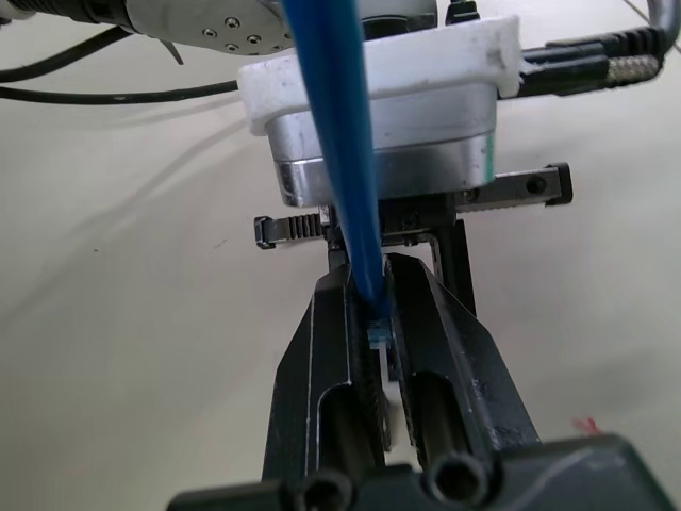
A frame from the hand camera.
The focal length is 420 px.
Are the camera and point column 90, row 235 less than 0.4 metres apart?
yes

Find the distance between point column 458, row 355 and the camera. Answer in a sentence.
It's 0.065 metres away.

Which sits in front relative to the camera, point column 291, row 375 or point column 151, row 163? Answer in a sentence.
Point column 291, row 375 sits closer.

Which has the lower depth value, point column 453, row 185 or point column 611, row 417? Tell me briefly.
Point column 453, row 185.

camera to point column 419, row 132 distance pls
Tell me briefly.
0.079 metres from the camera.

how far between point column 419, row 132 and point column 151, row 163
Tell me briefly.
Close to 0.195 metres.

